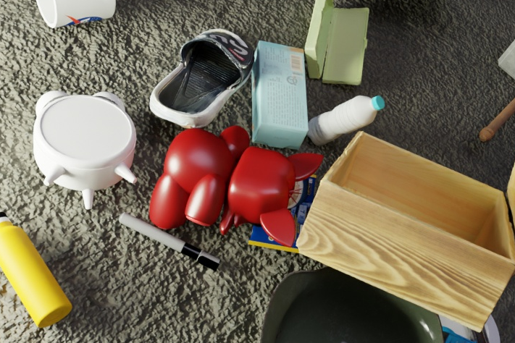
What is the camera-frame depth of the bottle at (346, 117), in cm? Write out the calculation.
Opposite edges: (308, 136), (383, 99)
Real size parallel to the image plane ≈ 12.4 cm
Size in the image = √((383 - 308)² + (136 - 99)²) = 84 px
Focal length ≈ 660 px
Depth = focal length × real size / size in the image = 660 × 12.4 / 84 = 97.4 cm
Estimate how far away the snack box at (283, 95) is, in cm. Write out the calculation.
Opposite edges: (280, 44), (279, 148)
Real size parallel to the image plane ≈ 15.9 cm
Size in the image = √((280 - 279)² + (148 - 44)²) = 104 px
Depth = focal length × real size / size in the image = 660 × 15.9 / 104 = 100.9 cm
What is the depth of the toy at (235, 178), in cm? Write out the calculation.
Opposite edges: (154, 186), (295, 234)
Real size parallel to the image plane ≈ 19.3 cm
Size in the image = √((295 - 154)² + (234 - 186)²) = 149 px
Depth = focal length × real size / size in the image = 660 × 19.3 / 149 = 85.5 cm
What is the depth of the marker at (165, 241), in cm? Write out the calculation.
Opposite edges: (119, 215), (219, 266)
Real size parallel to the image plane ≈ 14.4 cm
Size in the image = √((219 - 119)² + (266 - 215)²) = 112 px
Depth = focal length × real size / size in the image = 660 × 14.4 / 112 = 84.9 cm
